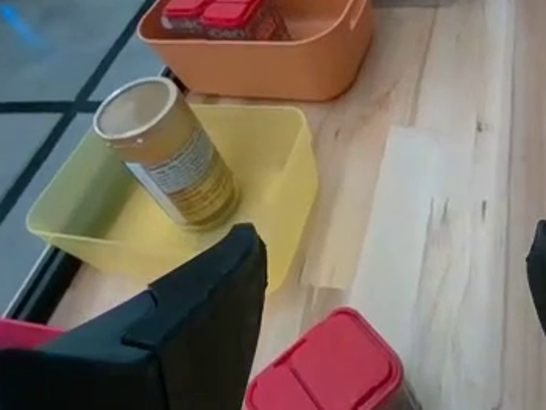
How far ahead of your fingertips is the orange tray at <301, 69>, counting only the way the gripper faces? Give it in centimetres. Answer in a sentence.
Answer:
Looking down the gripper's axis, the fingertips are behind the orange tray by 33.7 centimeters.
Is the red spice tin at <242, 17> within a radius of 21 centimeters around the gripper fingertips? Reply YES or NO.
Answer:
NO
Align with the orange tray: left or right? Answer in a sentence.
Answer:
Aligning the TCP with the orange tray requires a shift to the left.
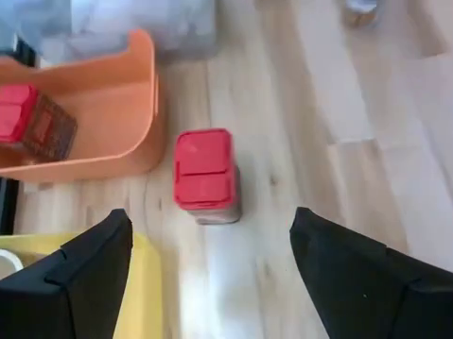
How far ahead of your fingertips is the red boxy tin at <205, 170>, counting only the way the gripper faces? Give it in centimetres. Answer in a sentence.
Answer:
Looking down the gripper's axis, the fingertips are behind the red boxy tin at <205, 170> by 12.7 centimeters.
Is the orange tray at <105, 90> within a radius of 40 centimeters around the gripper fingertips? Reply YES or NO.
Answer:
YES
Align with the lid at <6, 123>: left or right? Answer in a sentence.
Answer:
Aligning the TCP with the lid at <6, 123> requires a shift to the left.
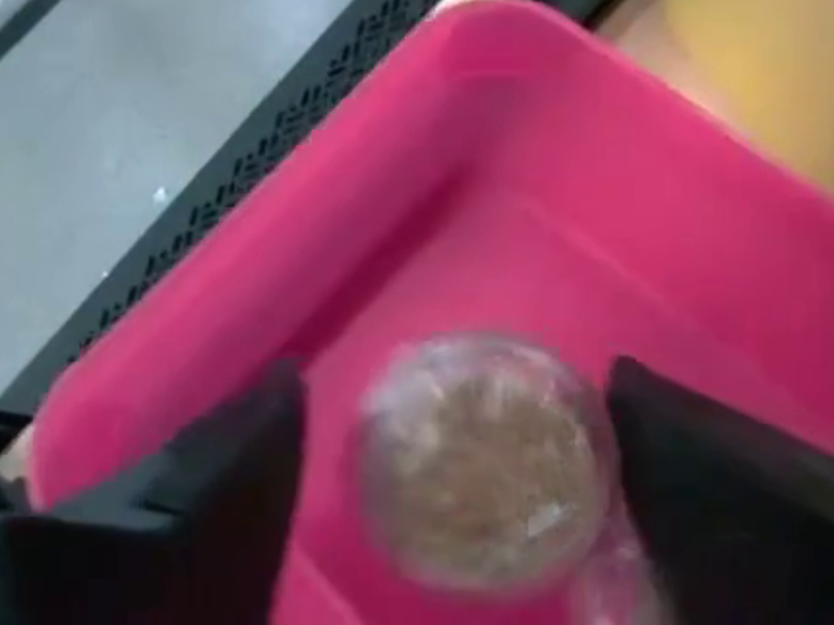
How far ahead of your fingertips is the pink tray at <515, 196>, counting only the way the gripper faces? Give it in centimetres. Answer in a sentence.
Answer:
Looking down the gripper's axis, the fingertips are behind the pink tray by 7.3 centimeters.
Align with the pink tray: left or right? Answer in a sentence.
Answer:
Aligning the TCP with the pink tray requires a shift to the right.
